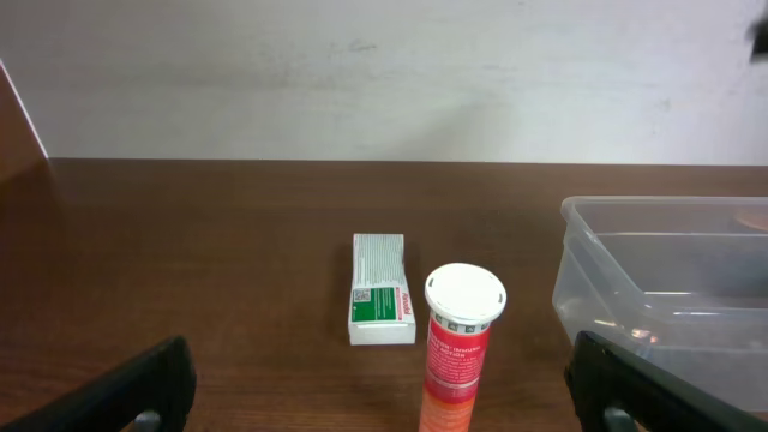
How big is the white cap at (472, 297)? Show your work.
True span ≈ 3.2 cm
Opposite edges: (429, 276), (500, 311)
Span in pixels = sqrt((500 - 429)^2 + (311 - 276)^2) = 79 px
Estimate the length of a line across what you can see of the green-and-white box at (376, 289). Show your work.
True span ≈ 4.5 cm
Opposite edges: (352, 289), (407, 289)
Span in pixels = 407 - 352 = 55 px
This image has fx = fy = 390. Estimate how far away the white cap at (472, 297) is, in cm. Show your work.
Depth = focal length * true span / span in pixels = 390 * 3.2 / 79 = 15.8 cm
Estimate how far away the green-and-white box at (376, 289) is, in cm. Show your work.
Depth = focal length * true span / span in pixels = 390 * 4.5 / 55 = 31.9 cm
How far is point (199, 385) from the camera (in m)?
0.276
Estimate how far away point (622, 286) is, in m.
0.229
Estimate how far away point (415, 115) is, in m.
0.588
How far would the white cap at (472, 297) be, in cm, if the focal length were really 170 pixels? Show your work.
Depth = focal length * true span / span in pixels = 170 * 3.2 / 79 = 6.9 cm
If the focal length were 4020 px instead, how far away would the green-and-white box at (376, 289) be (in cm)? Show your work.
Depth = focal length * true span / span in pixels = 4020 * 4.5 / 55 = 328.9 cm
